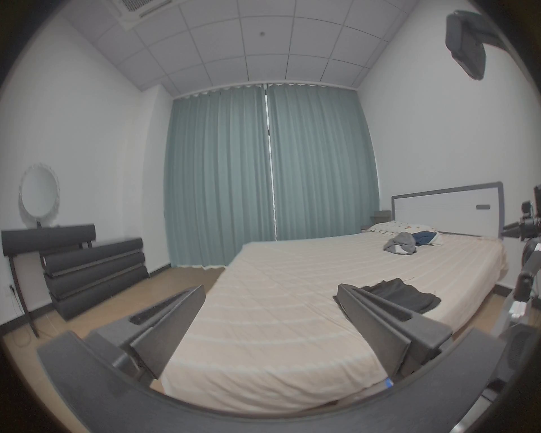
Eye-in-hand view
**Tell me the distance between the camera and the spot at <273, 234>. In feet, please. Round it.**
6ft.

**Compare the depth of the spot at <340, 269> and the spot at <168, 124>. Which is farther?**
The spot at <168, 124>.

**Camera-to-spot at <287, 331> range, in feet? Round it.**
1ft.

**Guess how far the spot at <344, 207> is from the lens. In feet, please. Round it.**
6ft.

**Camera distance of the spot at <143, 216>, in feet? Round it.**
5ft.

